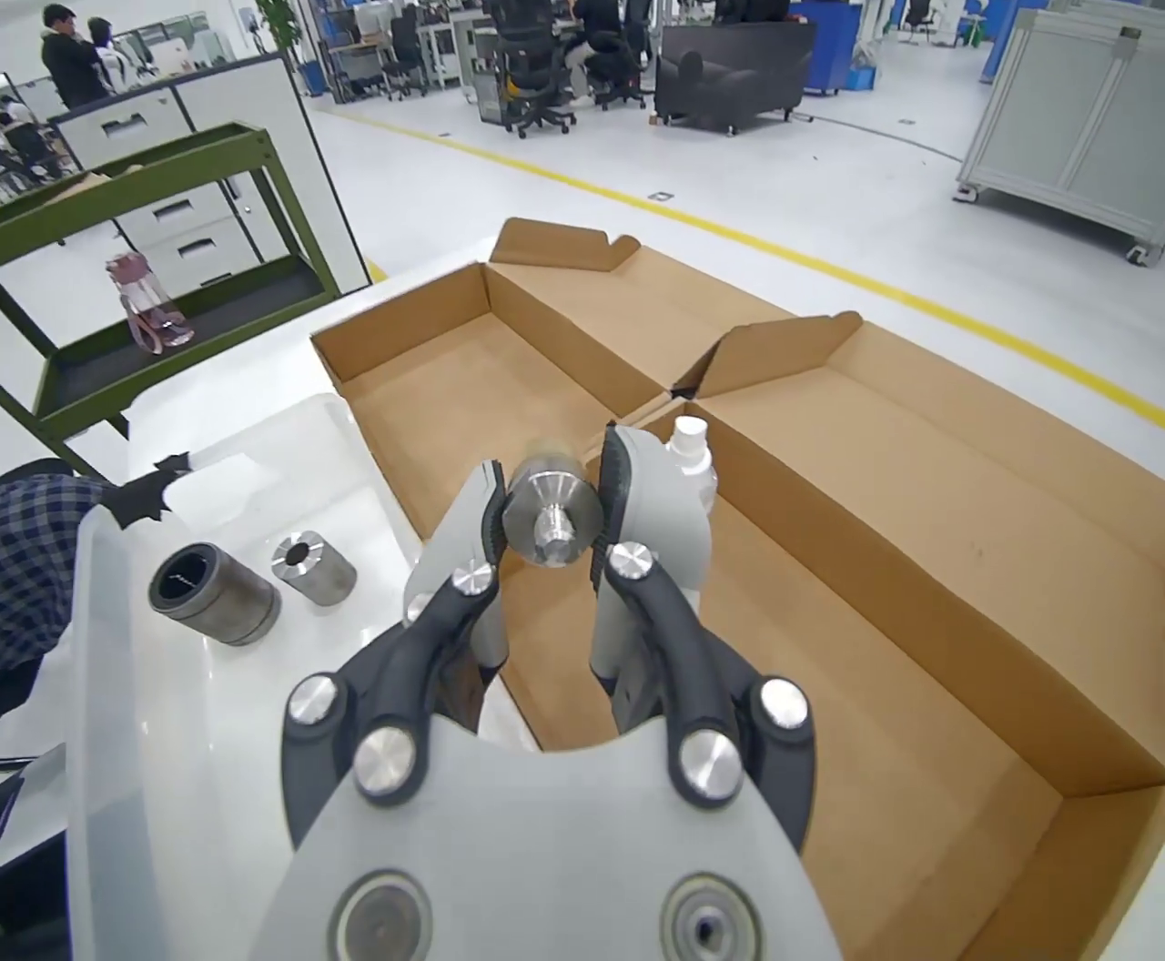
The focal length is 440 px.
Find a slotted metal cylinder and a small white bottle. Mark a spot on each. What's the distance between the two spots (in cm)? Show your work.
Slotted metal cylinder: pixel (310, 569), depth ~ 29.8 cm
Small white bottle: pixel (691, 444), depth ~ 22.1 cm
Difference in the image plane ~ 25.3 cm
Depth difference = 29.8 - 22.1 = 7.7 cm
Distance = sqrt(difference in the image plane**2 + depth difference**2) = sqrt(25.3**2 + 7.7**2) = 26.4 cm
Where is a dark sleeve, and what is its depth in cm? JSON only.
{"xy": [214, 598], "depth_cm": 28.1}
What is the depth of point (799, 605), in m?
0.286
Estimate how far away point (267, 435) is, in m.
0.330
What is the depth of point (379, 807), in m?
0.053
